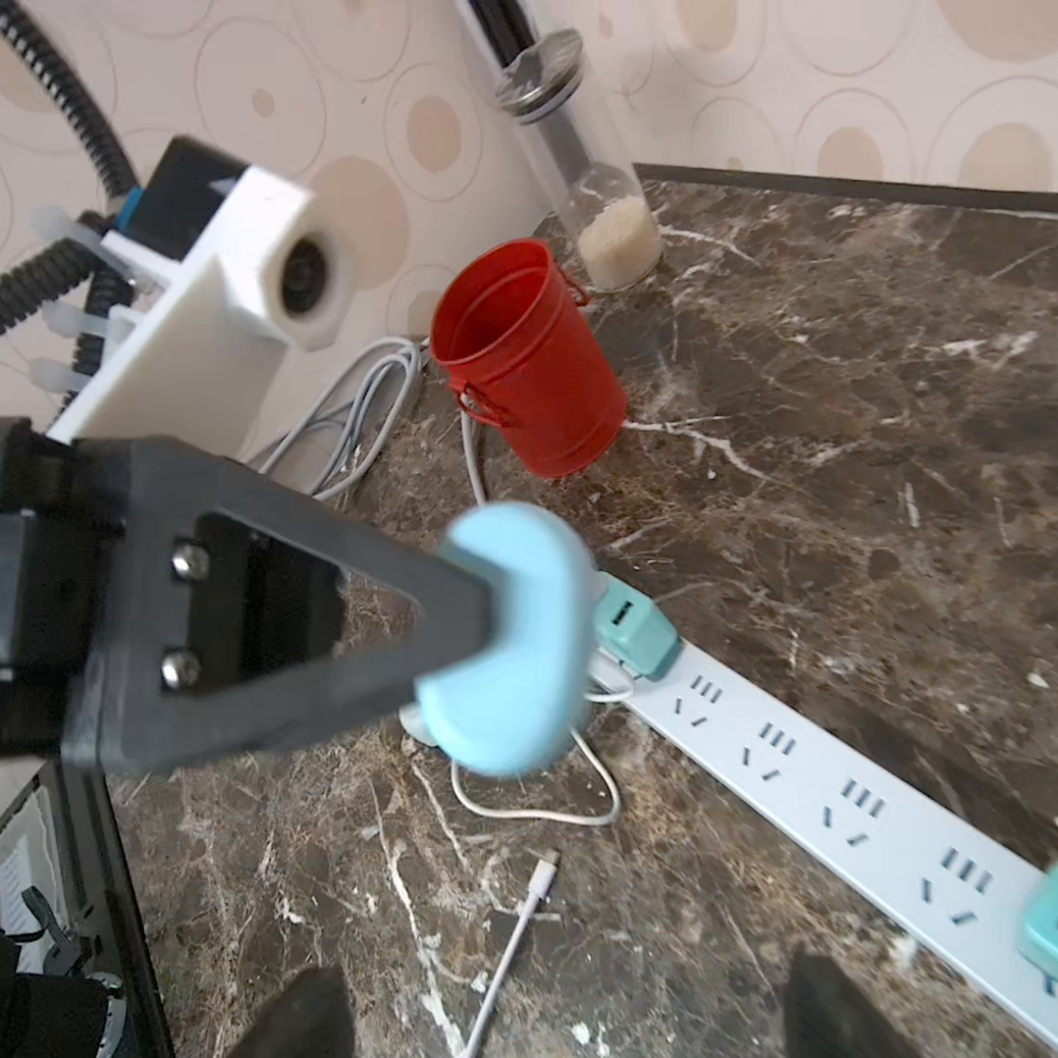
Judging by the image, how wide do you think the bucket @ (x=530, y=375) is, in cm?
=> Approx. 9.6 centimetres.
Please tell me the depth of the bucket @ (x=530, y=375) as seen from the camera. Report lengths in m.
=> Approx. 0.430 metres.
